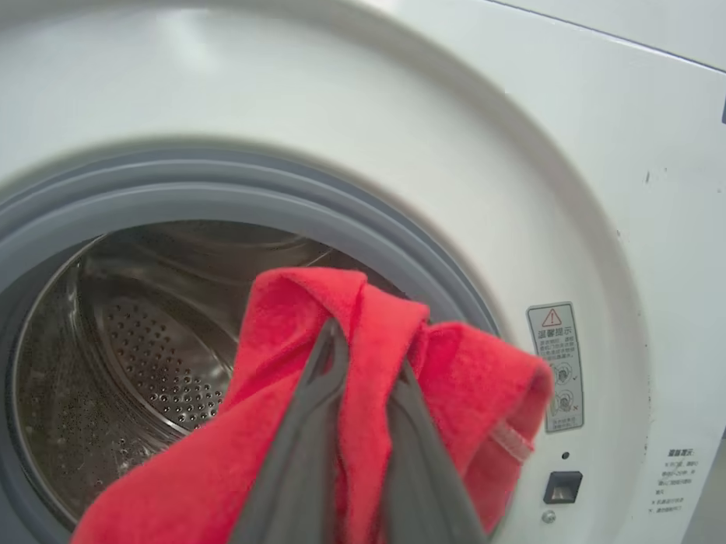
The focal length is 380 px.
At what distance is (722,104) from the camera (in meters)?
0.179

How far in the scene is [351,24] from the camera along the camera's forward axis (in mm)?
143

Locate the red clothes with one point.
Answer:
(480, 399)

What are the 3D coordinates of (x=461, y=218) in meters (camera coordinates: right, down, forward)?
(0.046, -0.025, 0.179)

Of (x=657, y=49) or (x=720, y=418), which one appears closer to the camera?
(x=657, y=49)

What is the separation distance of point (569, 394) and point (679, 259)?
9.2 cm

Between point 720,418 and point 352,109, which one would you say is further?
point 720,418

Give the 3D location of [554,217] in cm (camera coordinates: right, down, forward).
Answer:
(9.3, -2.7, 18.6)

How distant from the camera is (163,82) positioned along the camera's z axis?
0.462 ft

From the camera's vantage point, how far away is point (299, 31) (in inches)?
5.68

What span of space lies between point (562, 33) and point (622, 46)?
31mm

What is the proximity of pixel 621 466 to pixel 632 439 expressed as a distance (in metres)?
0.020

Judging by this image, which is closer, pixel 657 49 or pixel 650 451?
pixel 657 49

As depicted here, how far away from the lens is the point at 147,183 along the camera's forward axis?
148 millimetres

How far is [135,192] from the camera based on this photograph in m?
0.145

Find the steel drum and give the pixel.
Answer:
[153,359]

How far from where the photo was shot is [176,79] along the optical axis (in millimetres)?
141

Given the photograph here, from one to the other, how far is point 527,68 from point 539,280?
0.331 feet

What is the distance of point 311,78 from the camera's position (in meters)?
0.151
